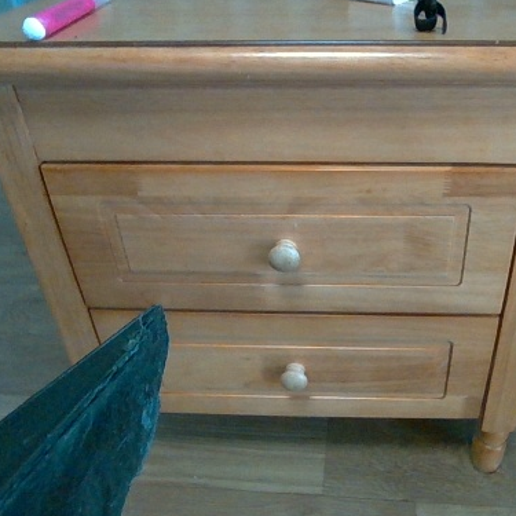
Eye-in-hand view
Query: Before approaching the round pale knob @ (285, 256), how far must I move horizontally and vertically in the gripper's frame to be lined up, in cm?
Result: 5.0 cm left, 18.5 cm down.
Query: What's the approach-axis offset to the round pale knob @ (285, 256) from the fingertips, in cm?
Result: 27.1 cm.
